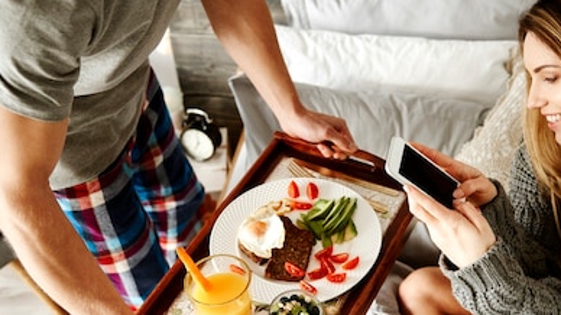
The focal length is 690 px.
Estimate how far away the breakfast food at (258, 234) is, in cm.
126.9
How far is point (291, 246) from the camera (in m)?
1.278
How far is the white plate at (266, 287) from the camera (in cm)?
131.2
